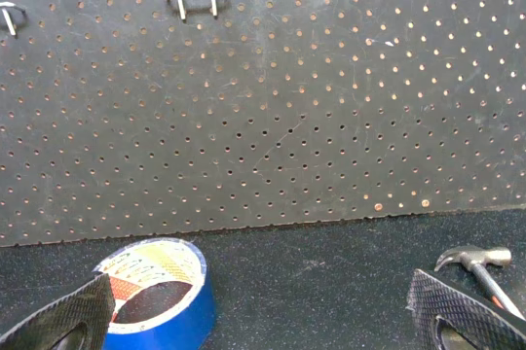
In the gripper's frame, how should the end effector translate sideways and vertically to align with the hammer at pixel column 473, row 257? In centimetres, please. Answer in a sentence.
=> The sideways and vertical offset from the gripper's axis to the hammer at pixel column 473, row 257 is 18.2 centimetres right and 11.8 centimetres down.
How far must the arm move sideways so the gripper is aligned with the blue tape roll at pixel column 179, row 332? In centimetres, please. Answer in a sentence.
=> I need to move sideways to line up with the blue tape roll at pixel column 179, row 332, and the move is 5.6 centimetres left.
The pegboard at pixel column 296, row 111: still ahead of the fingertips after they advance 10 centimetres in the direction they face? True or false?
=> true
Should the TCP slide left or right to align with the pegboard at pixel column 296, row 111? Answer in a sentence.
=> Aligning the TCP with the pegboard at pixel column 296, row 111 requires a shift to the right.
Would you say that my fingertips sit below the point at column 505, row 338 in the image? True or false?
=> False.
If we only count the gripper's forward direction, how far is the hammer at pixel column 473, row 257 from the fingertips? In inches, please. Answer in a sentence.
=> The along-axis distance from the fingertips to the hammer at pixel column 473, row 257 works out to 5.5 inches.
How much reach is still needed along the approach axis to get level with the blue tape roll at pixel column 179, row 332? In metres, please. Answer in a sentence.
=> The forward distance from the fingertips along the approach axis to the blue tape roll at pixel column 179, row 332 is 0.064 metres.
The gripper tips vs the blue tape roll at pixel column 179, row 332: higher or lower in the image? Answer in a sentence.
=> In the image, the gripper tips appear higher than the blue tape roll at pixel column 179, row 332.
